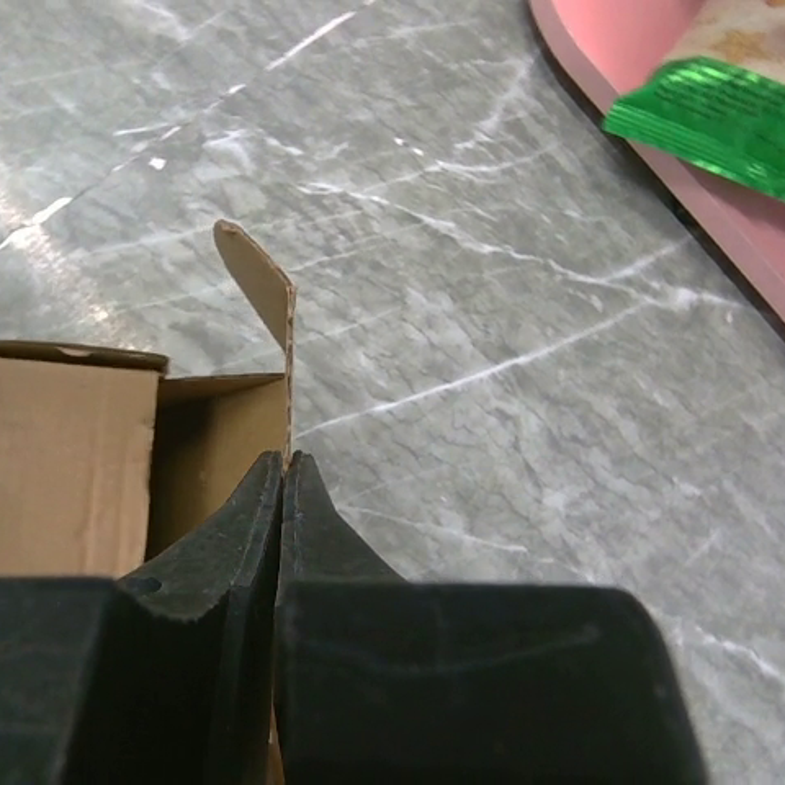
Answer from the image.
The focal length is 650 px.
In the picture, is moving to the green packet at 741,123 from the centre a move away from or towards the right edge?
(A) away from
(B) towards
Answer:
B
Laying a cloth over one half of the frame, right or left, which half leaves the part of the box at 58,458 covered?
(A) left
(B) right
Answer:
A
